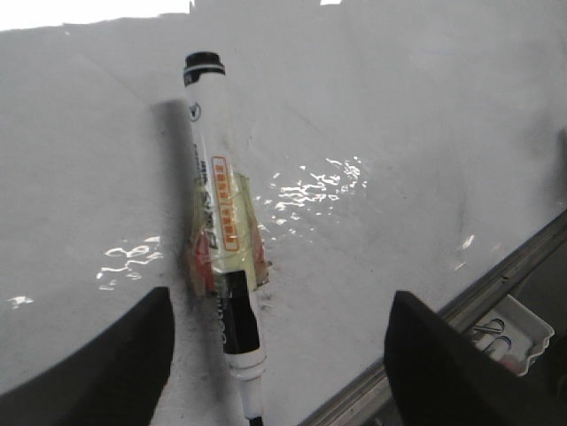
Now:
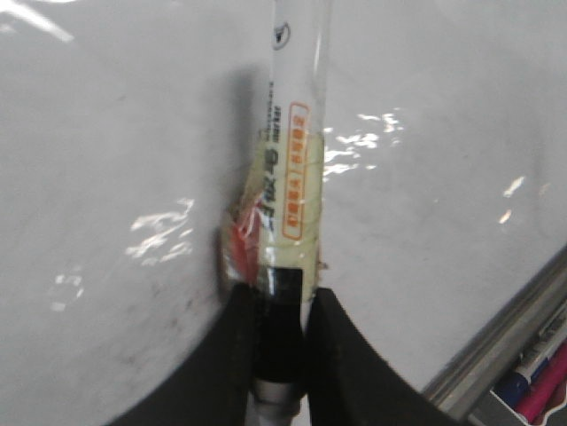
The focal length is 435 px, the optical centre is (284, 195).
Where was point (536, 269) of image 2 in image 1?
[458, 290]
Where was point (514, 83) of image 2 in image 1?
[445, 147]
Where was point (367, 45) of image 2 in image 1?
[335, 110]
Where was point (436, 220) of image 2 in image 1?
[380, 242]
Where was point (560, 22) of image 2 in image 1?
[484, 103]
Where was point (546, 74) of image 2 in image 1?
[471, 141]
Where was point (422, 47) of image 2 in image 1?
[375, 115]
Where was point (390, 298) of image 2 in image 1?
[343, 296]
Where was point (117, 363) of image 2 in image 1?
hidden
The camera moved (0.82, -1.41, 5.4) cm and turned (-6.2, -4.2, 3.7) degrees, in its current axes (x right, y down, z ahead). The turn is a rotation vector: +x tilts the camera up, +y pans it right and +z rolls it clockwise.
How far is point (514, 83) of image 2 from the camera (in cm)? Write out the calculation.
Same point in image 1: (445, 147)
Lens distortion: small
With the camera's turn undone = (445, 147) rotated by (6.2, 4.2, -3.7) degrees = (481, 84)
Shift in x = 481 − 514 = -33 px
Pixels from centre = 481 − 284 = 197 px
Depth = (focal length × move right − pixels from centre × move ahead) ÷ shift = (435 × 0.82 − 197 × 5.4) ÷ (-33) = (356.7 − 1063.8) ÷ (-33) = -707.1 ÷ (-33) = 21.4 cm
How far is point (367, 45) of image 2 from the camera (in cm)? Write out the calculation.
Same point in image 1: (335, 110)
Lens distortion: small
With the camera's turn undone = (335, 110) rotated by (6.2, 4.2, -3.7) degrees = (362, 54)
Shift in y = 54 − 45 = 9 px, too small to triangulate
Depth by eye ≈ 17.1 cm
